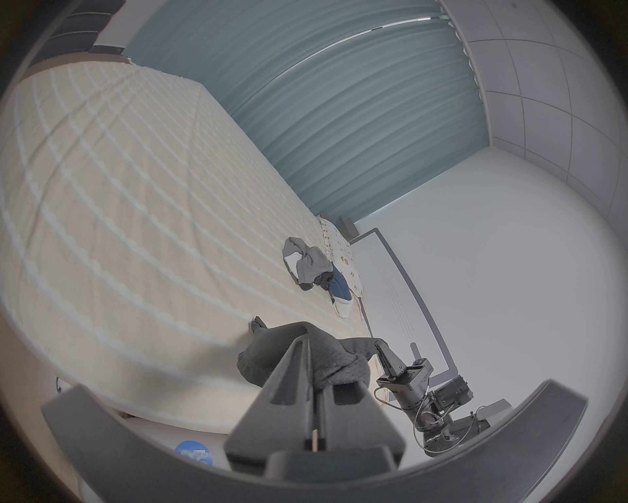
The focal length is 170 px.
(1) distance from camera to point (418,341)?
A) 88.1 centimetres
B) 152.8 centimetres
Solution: A) 88.1 centimetres
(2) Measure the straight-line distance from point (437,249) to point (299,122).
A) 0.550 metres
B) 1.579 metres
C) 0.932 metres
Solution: B) 1.579 metres
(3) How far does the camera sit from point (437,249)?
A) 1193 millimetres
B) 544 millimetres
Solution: A) 1193 millimetres
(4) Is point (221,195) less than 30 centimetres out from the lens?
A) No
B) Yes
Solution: A) No
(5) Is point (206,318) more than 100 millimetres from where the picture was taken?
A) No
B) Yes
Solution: B) Yes
